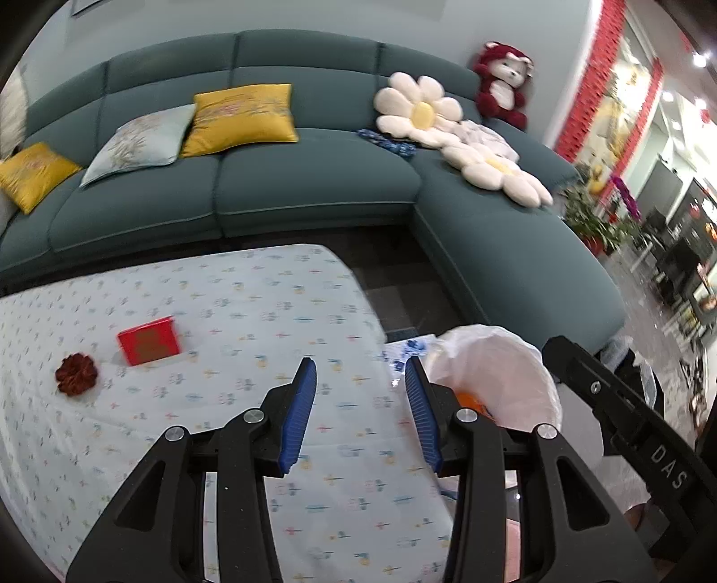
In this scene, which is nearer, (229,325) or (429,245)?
(229,325)

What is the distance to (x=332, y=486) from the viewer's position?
248mm

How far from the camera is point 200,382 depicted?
294mm

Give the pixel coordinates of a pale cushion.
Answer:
(139, 144)

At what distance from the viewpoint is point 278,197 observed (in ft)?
2.518

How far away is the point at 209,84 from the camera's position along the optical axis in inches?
33.17

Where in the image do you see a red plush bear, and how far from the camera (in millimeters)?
(502, 85), 1217 millimeters

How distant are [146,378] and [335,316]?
292 mm

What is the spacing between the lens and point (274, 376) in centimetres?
32.4

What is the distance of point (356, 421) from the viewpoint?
1.005ft

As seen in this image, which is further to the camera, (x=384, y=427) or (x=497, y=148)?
(x=497, y=148)

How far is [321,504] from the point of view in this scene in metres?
0.232

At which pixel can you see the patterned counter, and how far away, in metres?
[251,314], 0.377 metres

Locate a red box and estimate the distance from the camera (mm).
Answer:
[149, 341], 280 mm

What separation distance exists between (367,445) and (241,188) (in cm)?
74.2

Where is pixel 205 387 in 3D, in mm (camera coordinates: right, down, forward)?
(-193, 120, 291)

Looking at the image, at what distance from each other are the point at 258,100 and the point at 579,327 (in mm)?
1309

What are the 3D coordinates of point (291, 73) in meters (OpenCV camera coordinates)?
(-0.314, -1.006, 0.957)

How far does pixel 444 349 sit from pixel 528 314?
0.360 meters

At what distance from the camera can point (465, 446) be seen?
0.069 m

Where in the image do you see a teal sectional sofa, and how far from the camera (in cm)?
[314, 180], 79.4 cm

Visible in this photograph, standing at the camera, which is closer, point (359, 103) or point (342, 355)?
point (342, 355)
